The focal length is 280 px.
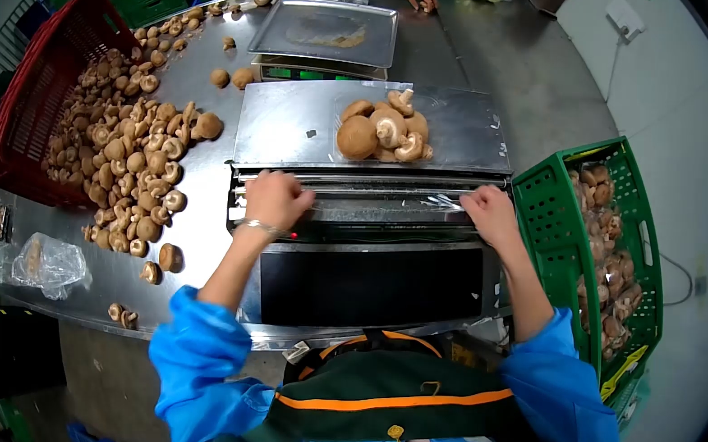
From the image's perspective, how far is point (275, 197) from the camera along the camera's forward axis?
312mm

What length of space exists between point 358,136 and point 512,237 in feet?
0.808

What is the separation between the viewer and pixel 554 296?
18.10 inches

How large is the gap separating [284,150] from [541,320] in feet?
1.503

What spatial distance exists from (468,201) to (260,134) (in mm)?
344

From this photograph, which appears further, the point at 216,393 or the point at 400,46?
the point at 400,46

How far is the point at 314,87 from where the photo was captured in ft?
1.462

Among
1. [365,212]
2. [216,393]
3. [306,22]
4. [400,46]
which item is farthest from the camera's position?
[400,46]

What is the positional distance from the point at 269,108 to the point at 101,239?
55.9 cm

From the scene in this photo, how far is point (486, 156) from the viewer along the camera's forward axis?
0.436 metres

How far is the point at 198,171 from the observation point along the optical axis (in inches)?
22.49

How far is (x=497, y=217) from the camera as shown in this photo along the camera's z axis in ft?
1.115

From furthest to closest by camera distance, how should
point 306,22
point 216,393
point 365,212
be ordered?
point 306,22
point 365,212
point 216,393

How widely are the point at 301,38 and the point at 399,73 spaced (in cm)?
26.5

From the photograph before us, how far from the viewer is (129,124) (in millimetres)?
511

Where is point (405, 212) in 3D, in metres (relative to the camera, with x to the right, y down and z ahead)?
(0.077, -0.013, 0.415)

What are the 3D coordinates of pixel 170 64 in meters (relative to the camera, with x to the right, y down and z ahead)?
(-0.579, -0.497, 0.636)

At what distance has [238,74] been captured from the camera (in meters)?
0.587

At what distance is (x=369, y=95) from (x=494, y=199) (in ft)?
0.866

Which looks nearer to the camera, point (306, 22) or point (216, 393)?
point (216, 393)

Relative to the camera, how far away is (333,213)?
40.8cm

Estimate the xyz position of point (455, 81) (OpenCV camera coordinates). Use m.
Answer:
(0.278, -0.369, 0.643)
